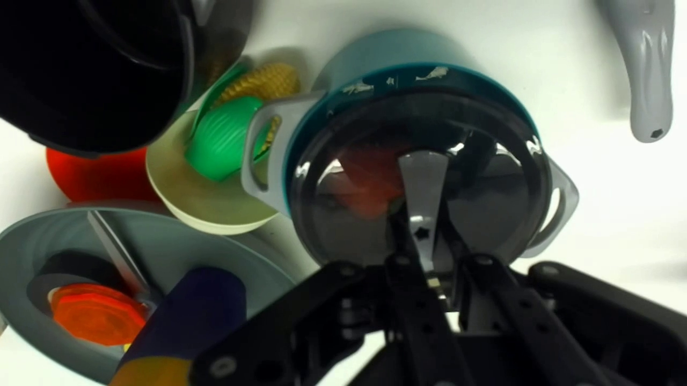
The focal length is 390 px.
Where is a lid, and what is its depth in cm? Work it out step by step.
Pixel: (346, 194)
Edges: (294, 178), (549, 173)
Size in the image = sqrt((549 - 294)**2 + (178 - 173)**2) = 255 px
Actual size ~ 10.3 cm
Distance = focal length * actual size / size in the image = 390 * 10.3 / 255 = 15.8 cm
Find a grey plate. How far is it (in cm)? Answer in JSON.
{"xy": [173, 248], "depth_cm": 28.7}
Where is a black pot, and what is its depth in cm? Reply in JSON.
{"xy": [110, 62], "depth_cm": 21.1}
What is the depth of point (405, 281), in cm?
11.2
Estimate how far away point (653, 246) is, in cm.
29.0
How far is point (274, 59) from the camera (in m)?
0.225
